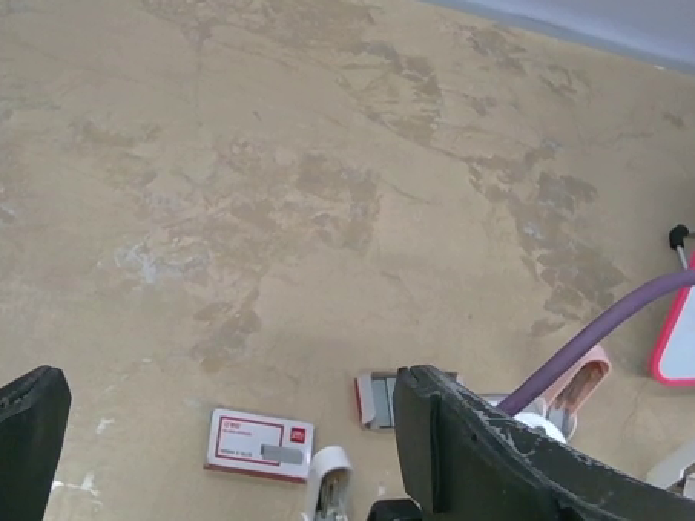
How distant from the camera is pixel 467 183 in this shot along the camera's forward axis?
1.939 ft

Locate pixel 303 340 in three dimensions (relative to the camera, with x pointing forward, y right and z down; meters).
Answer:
(0.482, -0.034, 0.059)

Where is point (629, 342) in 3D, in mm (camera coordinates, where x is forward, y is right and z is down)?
(571, 231, 68)

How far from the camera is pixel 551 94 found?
671mm

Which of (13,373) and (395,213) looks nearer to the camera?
(13,373)

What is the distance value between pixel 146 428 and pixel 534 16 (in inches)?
22.45

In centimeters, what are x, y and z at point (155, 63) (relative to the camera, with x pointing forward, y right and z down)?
(54.7, -16.3, -16.7)

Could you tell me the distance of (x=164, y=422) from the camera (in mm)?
427

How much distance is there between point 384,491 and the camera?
45.4 cm

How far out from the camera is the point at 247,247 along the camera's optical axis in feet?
1.64

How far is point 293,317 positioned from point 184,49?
25.8 centimetres

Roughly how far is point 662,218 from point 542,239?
13.5cm

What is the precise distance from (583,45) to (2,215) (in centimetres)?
59.2

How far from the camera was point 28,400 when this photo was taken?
0.376ft

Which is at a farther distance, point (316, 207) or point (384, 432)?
point (316, 207)

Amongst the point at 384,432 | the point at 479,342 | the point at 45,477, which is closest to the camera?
the point at 45,477

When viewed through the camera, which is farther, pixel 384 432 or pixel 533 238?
pixel 533 238

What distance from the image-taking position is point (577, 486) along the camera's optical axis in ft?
0.28

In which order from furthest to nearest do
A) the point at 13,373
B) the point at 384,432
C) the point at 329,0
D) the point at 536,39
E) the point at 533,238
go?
the point at 536,39, the point at 329,0, the point at 533,238, the point at 384,432, the point at 13,373

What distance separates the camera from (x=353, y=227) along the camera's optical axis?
21.11 inches

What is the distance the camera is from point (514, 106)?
64.8 centimetres

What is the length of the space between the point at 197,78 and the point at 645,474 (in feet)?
1.56

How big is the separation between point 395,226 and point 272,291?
4.82 inches
